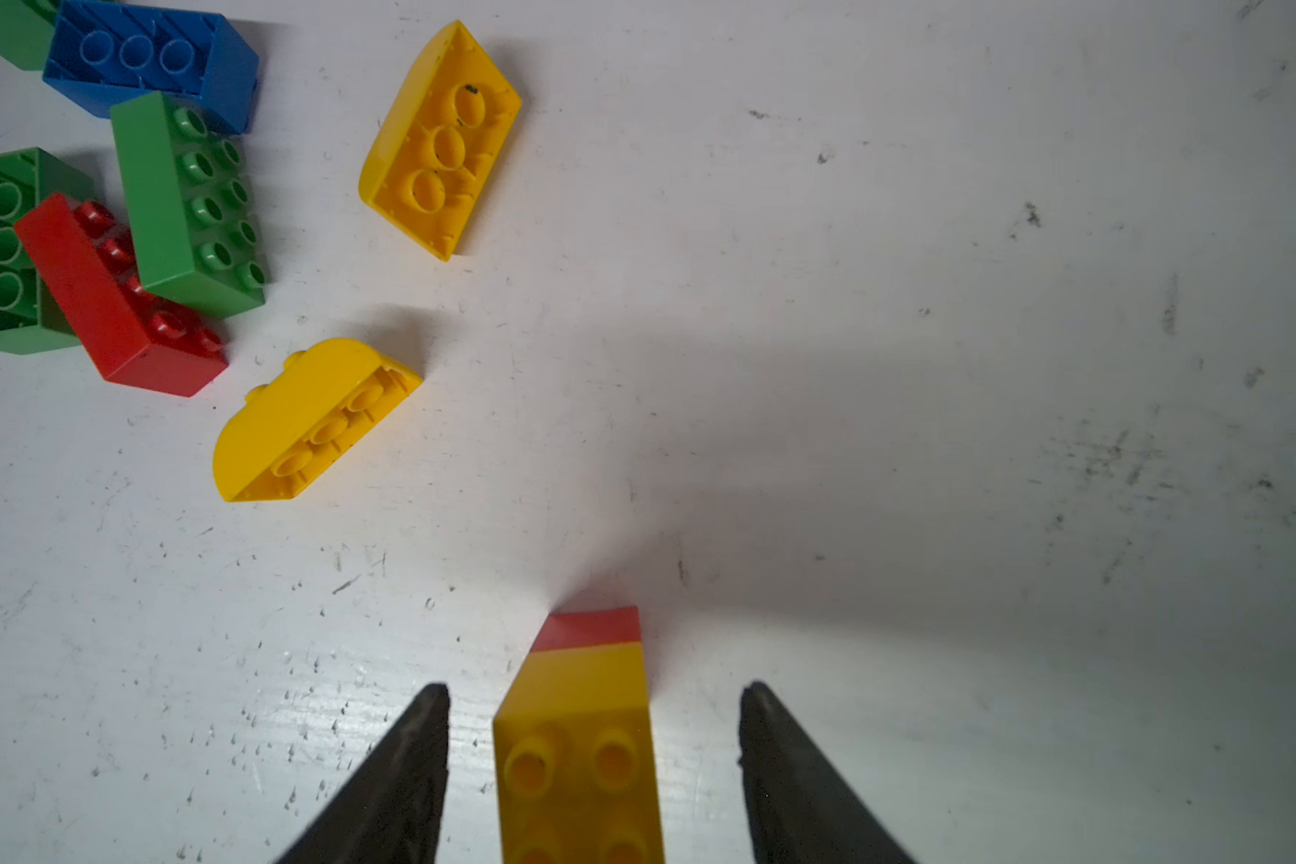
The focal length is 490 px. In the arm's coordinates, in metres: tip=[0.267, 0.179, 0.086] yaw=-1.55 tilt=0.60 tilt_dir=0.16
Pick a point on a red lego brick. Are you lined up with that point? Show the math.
Red lego brick: at (151, 346)
Spot straight below the gripper: (598, 709)
Offset right in the picture ≈ -0.150 m
Offset up in the picture ≈ 0.082 m
Picture right, in the arm's axes = (cos(yaw), sin(yaw)) = (cos(-1.55), sin(-1.55)) = (0.021, -1.000)
Picture up, in the arm's axes = (-sin(yaw), cos(yaw)) = (1.000, 0.021)
Move = offset right * picture right + offset up * picture up = -0.150 * (0.021, -1.000) + 0.082 * (1.000, 0.021) = (0.079, 0.152) m
Target = tip + move = (0.267, 0.179) + (0.079, 0.152) = (0.346, 0.331) m
Length of the move = sqrt(0.079^2 + 0.152^2) = 0.171 m
Lined up (within 0.02 m)? 0.171 >= 0.02, so no
